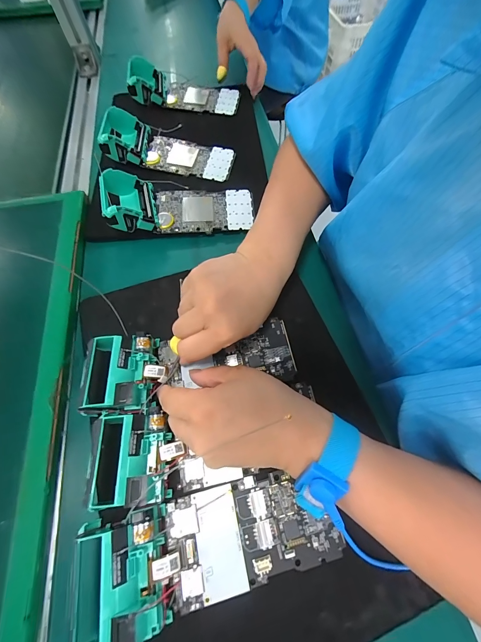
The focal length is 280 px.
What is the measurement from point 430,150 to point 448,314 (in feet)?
0.34

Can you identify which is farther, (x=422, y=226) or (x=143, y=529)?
(x=143, y=529)

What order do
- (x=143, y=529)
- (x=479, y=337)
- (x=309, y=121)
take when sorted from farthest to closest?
(x=309, y=121), (x=143, y=529), (x=479, y=337)

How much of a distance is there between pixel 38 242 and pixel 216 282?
304 mm

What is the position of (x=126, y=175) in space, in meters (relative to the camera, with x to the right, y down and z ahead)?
(-0.141, -0.182, 0.345)

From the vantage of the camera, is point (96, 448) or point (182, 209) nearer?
point (96, 448)

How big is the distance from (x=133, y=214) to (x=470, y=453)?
1.258 ft

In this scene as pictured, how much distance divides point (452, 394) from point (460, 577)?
4.19 inches

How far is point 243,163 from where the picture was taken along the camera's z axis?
1.587 ft

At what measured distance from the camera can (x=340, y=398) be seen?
26.7cm

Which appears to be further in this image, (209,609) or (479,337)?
(209,609)

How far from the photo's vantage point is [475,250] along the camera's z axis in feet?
0.53

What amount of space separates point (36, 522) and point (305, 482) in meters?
0.21

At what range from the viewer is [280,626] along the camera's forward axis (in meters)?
0.21

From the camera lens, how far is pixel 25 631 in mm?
205

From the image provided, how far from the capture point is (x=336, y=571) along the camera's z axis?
21.5cm

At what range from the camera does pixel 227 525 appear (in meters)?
0.23

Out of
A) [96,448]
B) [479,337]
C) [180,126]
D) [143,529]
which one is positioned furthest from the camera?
[180,126]

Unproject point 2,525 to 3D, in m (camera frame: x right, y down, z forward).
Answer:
(-0.177, 0.151, 0.229)

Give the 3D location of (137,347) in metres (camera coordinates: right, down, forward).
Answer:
(-0.094, 0.022, 0.265)

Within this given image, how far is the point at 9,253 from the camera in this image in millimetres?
380

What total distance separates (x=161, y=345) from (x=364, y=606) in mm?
258

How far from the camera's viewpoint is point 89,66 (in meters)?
0.54
